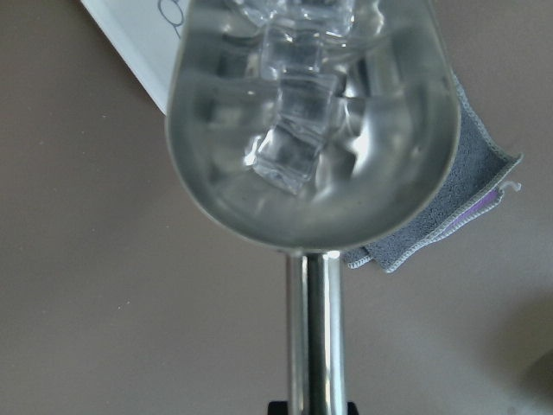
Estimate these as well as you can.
1. Check: the spot at pixel 388,358 nearer than 10 inches to camera? (Y/N)
N.
2. Check whether the spot at pixel 180,365 lies at a greater depth than the spot at pixel 6,149. (Y/N)
Y.
3. How far is the spot at pixel 452,335 from where the picture was taken (inches)?
About 13.7 inches.
4. I want to know how far the spot at pixel 149,128 is from the camera. I need it in inches.
Roughly 11.0 inches.
5. So is the spot at pixel 367,310 further from the camera than 6.3 inches, would you say? (Y/N)
Y.
